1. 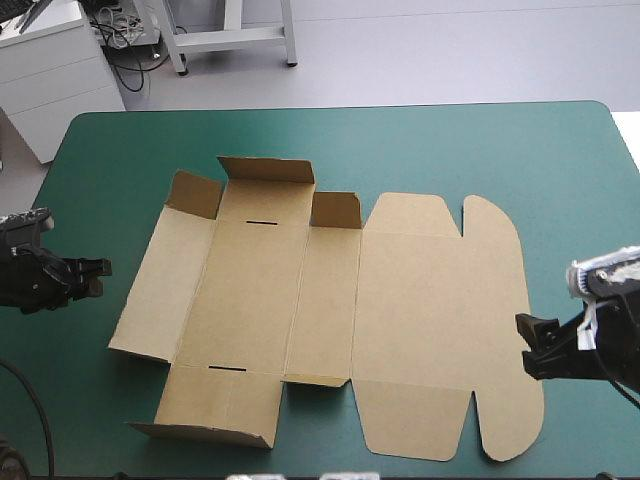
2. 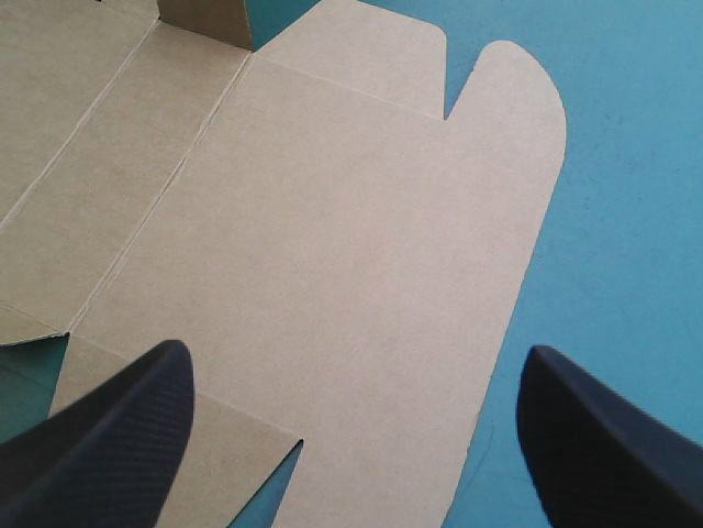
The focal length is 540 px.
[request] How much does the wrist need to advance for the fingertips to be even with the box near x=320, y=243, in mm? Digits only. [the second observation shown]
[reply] 277
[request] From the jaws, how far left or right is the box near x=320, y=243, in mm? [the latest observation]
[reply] left: 25
